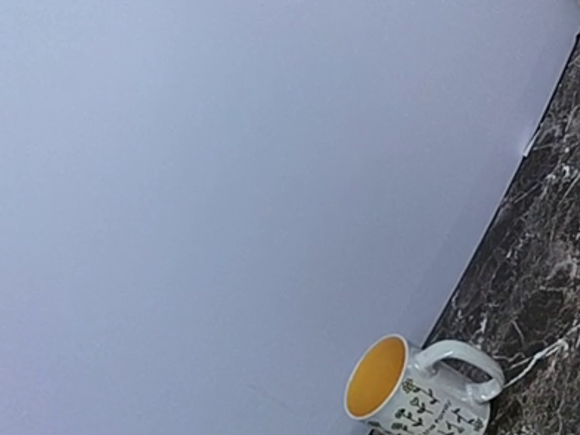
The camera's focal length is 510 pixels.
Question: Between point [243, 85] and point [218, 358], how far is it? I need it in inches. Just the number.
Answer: 13.1

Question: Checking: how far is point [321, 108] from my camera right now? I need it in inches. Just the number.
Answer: 24.9

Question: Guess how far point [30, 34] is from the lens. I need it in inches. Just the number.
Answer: 21.5

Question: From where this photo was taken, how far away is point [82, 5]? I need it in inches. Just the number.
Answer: 22.2

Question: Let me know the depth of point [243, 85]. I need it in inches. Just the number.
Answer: 24.0

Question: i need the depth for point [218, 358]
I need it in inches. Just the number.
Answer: 23.1

